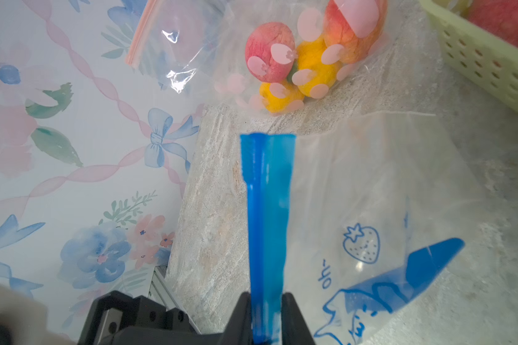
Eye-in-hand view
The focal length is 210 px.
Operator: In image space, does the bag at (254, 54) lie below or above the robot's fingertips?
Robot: above
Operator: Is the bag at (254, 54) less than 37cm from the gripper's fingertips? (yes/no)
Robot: yes
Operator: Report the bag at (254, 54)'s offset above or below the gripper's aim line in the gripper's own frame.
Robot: up by 10.6cm
